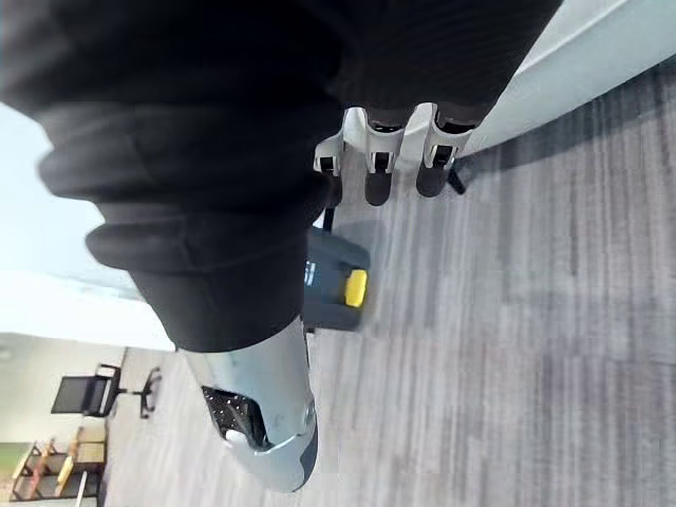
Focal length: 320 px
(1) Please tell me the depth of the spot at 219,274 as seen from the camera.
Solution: The depth is 51 mm.
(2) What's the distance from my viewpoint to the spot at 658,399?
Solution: Estimated at 456 mm.
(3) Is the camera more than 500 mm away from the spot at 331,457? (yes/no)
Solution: yes
